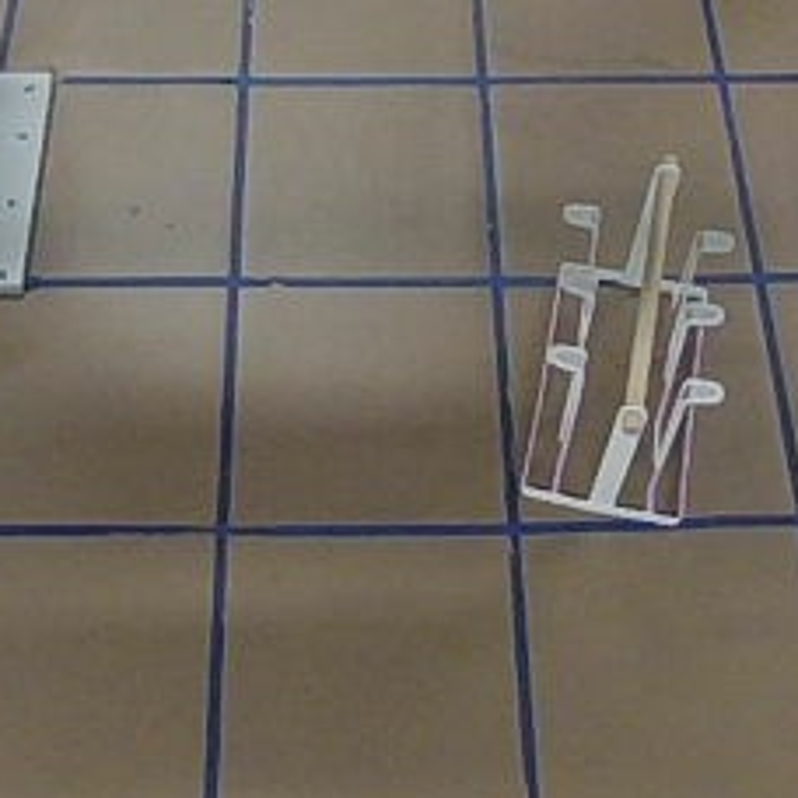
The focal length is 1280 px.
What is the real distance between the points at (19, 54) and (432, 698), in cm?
76.7
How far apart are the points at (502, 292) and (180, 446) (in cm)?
32.2
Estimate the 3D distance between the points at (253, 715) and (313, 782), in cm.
6.8
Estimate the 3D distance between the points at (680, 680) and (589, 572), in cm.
10.8
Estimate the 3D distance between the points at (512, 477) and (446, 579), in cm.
10.5
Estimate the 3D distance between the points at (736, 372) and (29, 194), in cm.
67.2
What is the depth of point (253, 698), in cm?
99.6
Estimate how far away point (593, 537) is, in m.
1.05
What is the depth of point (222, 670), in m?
1.00
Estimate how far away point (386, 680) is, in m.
1.00
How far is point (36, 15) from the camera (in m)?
1.34
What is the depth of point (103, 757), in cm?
97.6
